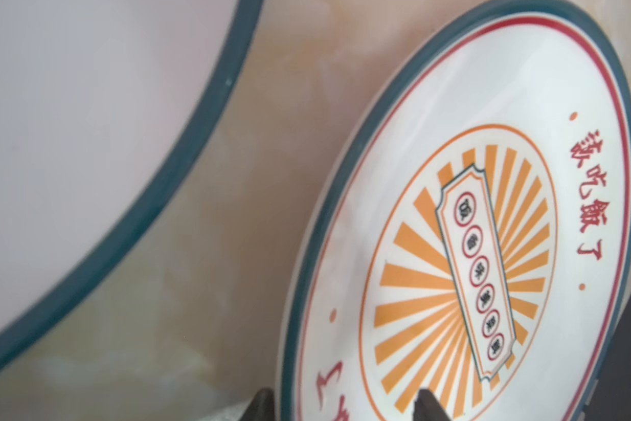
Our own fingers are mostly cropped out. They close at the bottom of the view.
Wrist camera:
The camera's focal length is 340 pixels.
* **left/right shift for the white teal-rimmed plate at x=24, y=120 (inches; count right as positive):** -2
